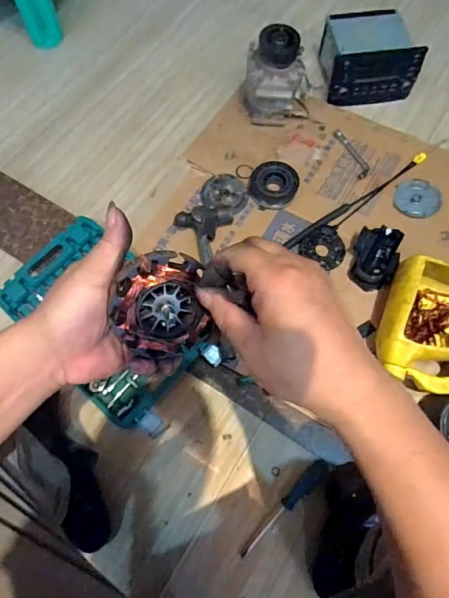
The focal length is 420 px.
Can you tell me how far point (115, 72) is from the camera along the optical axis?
112.7 cm

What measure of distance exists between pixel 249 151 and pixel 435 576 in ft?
3.00

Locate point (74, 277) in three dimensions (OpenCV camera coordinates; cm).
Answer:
(-9.8, -1.4, 27.3)

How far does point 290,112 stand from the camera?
1023 millimetres

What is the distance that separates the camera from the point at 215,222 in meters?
0.88

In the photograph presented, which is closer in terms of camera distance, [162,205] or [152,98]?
[162,205]

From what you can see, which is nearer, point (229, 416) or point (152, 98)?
point (229, 416)

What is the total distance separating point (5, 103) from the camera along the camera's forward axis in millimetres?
1080

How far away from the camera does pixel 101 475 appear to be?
0.73 m

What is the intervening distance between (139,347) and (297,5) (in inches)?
51.48

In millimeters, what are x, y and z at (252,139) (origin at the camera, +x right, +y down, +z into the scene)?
(68, -384, 1001)

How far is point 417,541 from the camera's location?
218 mm

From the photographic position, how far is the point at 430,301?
0.81 m

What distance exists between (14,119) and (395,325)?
40.16 inches

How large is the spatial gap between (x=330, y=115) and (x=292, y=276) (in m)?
0.94

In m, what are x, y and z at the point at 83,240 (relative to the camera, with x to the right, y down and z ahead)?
(-0.301, -0.124, 0.889)

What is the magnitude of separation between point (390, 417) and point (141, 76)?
1.16m

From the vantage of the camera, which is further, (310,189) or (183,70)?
(183,70)

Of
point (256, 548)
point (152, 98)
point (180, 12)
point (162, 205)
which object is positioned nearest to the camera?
point (256, 548)

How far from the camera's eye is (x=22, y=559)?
0.34 metres

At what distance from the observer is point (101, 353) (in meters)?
0.31

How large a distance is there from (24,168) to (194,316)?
891 millimetres

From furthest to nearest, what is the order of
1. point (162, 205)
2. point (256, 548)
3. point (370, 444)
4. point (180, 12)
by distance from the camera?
point (180, 12) → point (162, 205) → point (256, 548) → point (370, 444)
